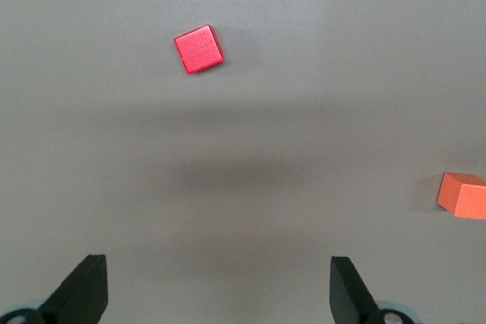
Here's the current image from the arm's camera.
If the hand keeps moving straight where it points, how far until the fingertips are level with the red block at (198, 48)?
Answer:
12.7 inches
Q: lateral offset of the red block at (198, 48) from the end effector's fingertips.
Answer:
1.9 inches left
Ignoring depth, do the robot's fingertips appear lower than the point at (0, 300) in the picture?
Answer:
no
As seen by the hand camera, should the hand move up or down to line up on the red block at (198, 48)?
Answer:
up
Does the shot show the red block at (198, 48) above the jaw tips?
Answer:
yes
